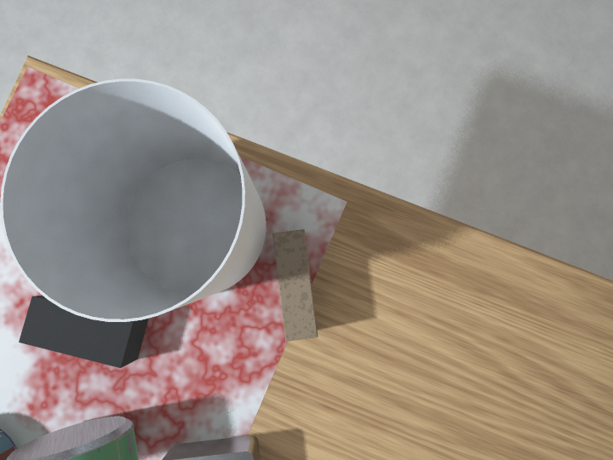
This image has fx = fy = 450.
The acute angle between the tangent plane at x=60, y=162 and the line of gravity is 2 deg.
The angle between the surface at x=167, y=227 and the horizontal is 0 deg.
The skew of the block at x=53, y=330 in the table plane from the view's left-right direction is 14 deg.
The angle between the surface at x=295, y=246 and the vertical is 90 deg.
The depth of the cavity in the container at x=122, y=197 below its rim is 15 cm.
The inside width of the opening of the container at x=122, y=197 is 12 cm.
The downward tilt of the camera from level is 85 deg.
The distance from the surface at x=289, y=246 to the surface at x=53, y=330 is 19 cm.
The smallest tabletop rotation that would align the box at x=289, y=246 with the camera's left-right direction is 83 deg.
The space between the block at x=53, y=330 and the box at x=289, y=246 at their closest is 11 cm.
